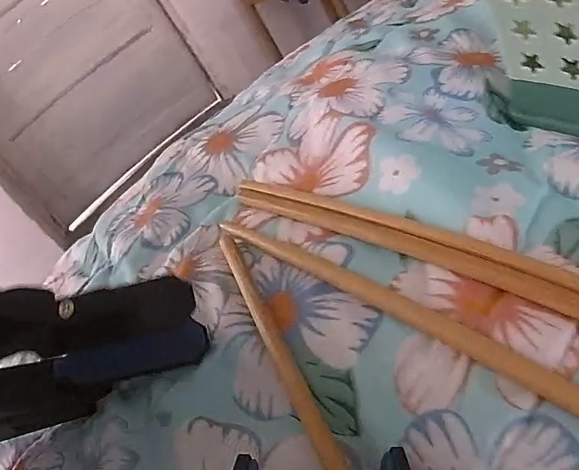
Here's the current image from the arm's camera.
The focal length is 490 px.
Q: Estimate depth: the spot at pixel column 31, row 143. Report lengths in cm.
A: ~157.2 cm
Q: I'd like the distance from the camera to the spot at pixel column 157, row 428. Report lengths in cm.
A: ~15.6 cm
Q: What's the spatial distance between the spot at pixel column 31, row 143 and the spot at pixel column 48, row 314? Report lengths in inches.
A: ~67.5 in
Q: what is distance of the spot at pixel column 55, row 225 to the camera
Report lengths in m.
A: ~1.624 m
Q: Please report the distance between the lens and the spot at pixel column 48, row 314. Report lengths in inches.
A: ~5.2 in
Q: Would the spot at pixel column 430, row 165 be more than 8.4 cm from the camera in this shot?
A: Yes
